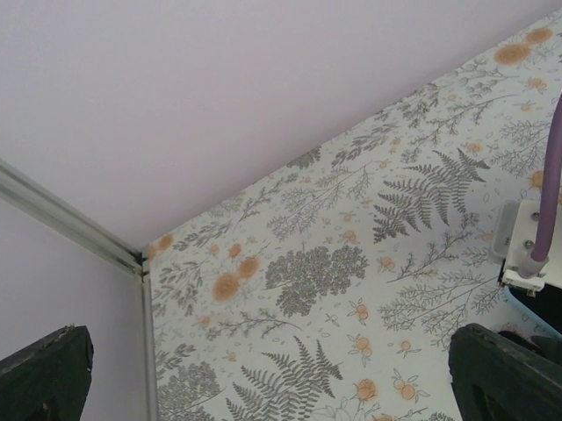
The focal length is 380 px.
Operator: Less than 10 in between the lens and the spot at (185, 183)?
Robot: no
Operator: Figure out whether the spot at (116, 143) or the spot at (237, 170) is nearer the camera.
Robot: the spot at (116, 143)
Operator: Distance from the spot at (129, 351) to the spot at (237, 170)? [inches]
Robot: around 12.2 in
